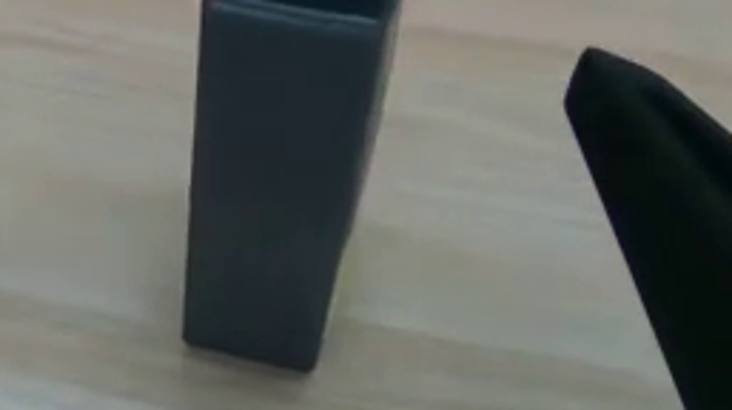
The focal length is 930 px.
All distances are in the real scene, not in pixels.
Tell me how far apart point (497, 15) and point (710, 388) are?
0.875 ft

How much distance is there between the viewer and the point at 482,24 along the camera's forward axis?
35.2 centimetres

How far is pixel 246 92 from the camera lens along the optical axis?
0.577ft

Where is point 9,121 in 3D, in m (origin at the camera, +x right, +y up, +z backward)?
(-0.112, 0.026, -0.278)

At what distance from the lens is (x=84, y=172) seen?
26.7cm

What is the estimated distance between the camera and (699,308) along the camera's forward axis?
4.20 inches

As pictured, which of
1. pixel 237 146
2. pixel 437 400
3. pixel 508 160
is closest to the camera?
pixel 237 146

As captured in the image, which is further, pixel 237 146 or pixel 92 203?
pixel 92 203

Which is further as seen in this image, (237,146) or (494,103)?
(494,103)

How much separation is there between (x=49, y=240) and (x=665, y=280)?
17.9 cm

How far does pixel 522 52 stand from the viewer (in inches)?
13.49

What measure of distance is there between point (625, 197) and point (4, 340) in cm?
16.1

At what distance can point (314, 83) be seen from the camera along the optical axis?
0.174 m

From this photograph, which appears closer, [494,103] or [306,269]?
[306,269]

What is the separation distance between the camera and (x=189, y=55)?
315mm

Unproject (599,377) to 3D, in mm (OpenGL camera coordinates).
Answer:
(54, -41, -251)

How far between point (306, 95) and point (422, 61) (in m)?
0.160

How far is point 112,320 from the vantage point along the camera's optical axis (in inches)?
9.18

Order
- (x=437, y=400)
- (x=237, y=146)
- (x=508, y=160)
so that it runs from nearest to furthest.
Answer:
(x=237, y=146) → (x=437, y=400) → (x=508, y=160)

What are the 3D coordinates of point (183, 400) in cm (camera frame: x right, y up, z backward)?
(-4.4, -4.7, -22.2)

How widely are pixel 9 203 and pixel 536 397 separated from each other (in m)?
0.147

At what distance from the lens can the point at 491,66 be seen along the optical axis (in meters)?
0.333

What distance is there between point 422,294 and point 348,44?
0.106 m
